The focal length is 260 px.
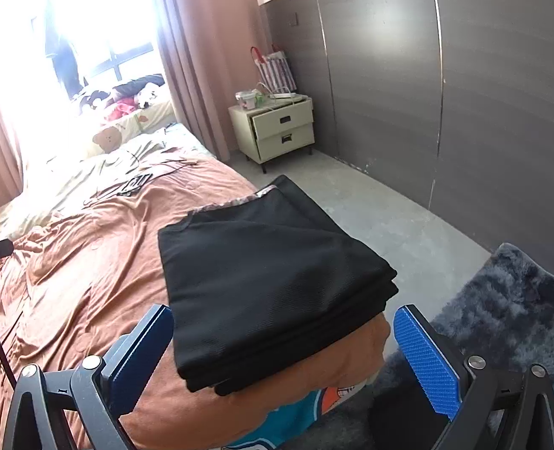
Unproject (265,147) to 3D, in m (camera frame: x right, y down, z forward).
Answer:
(-0.075, -0.516, 1.753)

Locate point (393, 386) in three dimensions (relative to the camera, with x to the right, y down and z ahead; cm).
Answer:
(34.5, 47.8, 64.0)

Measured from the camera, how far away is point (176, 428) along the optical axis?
304 mm

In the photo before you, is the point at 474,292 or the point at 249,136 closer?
the point at 474,292

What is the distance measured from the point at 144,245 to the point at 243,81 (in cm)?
162.6

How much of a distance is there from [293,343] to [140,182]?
2.732 ft

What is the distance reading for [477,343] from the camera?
650 mm

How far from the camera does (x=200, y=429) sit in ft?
1.015

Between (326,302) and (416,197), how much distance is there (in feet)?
4.235

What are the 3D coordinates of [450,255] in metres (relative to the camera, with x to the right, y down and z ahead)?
(0.740, 0.127, 0.975)

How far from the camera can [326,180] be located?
162.4cm

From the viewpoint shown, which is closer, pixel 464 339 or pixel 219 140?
pixel 464 339

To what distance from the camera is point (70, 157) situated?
1510 millimetres

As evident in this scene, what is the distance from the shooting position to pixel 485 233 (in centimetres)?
104.6

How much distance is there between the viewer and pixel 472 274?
871 mm

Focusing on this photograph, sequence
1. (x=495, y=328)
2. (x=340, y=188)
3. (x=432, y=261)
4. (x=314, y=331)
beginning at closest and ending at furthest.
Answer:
(x=314, y=331) < (x=495, y=328) < (x=432, y=261) < (x=340, y=188)

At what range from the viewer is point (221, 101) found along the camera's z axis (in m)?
1.815

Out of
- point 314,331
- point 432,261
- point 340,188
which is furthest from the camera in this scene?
point 340,188

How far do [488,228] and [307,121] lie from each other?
1.364 meters

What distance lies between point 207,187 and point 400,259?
2.603ft

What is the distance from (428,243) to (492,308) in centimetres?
41.9

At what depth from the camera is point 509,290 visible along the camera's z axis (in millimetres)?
759

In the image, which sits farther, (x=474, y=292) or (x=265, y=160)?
(x=265, y=160)
